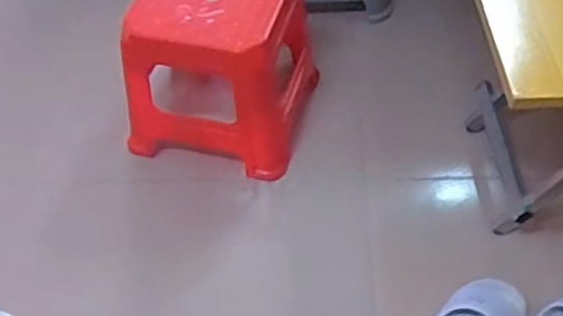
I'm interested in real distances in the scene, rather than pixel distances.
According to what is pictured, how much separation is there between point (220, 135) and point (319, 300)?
318 millimetres

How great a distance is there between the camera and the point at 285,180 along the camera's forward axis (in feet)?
3.78

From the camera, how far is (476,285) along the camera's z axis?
1.02m

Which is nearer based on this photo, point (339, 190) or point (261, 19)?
point (261, 19)

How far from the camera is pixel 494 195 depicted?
1.24 m

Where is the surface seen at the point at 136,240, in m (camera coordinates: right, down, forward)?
(-0.249, 0.142, 1.184)

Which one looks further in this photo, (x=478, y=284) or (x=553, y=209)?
(x=553, y=209)

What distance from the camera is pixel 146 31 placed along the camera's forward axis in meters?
0.99

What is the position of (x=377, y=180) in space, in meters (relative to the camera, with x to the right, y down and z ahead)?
(0.164, 0.039, 1.191)

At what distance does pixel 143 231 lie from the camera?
1177mm

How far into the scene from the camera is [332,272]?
114.7cm

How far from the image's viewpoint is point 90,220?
3.916ft

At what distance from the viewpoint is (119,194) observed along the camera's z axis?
1176 mm

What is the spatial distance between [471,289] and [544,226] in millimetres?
242

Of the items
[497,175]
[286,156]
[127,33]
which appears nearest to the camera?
[127,33]

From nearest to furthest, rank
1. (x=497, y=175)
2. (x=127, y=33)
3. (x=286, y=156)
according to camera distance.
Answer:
(x=127, y=33) < (x=286, y=156) < (x=497, y=175)

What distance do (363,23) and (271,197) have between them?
50.1 cm

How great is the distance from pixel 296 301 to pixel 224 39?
0.45 meters

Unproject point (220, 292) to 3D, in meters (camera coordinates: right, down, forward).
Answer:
(-0.103, 0.227, 1.165)

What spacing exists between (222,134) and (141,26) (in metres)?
0.22

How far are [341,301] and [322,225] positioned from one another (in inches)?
5.06

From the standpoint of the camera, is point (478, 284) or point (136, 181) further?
point (136, 181)

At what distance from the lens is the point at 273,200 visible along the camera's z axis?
1.15 m
